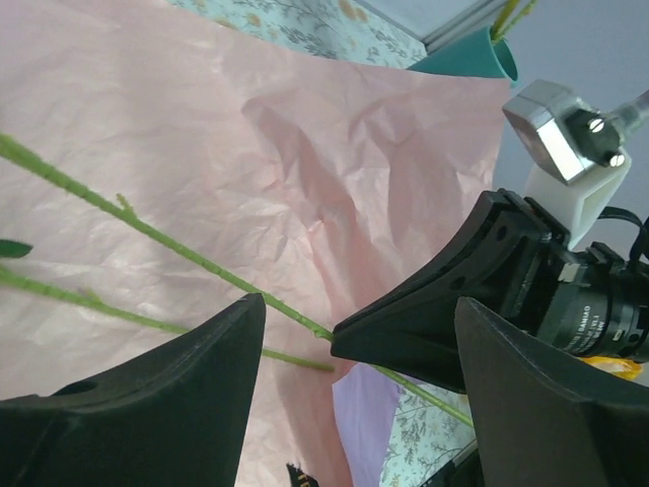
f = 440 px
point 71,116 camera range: 335 mm
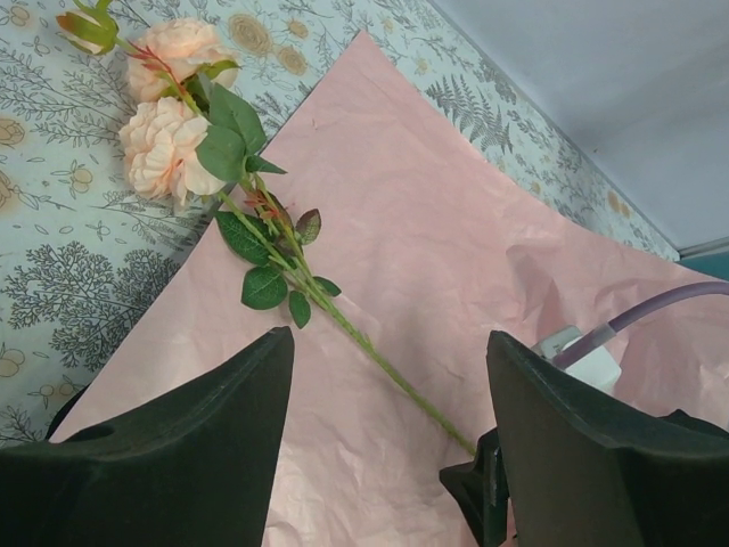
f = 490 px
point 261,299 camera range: 348 mm
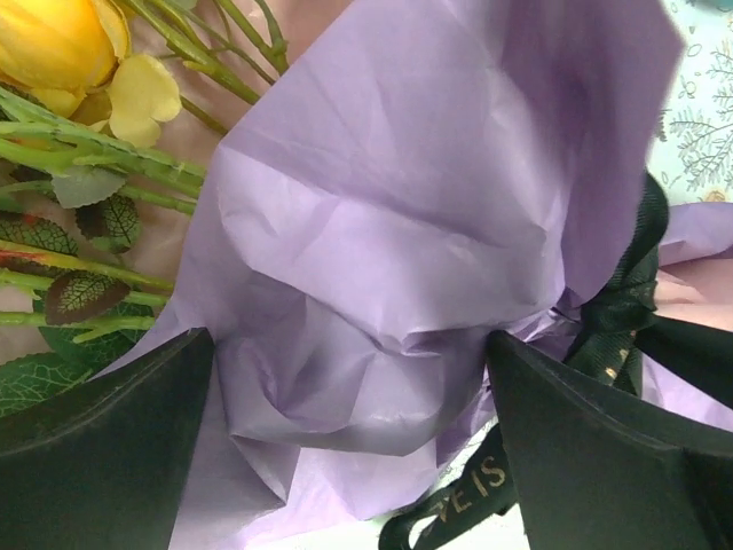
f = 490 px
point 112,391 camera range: 94 mm
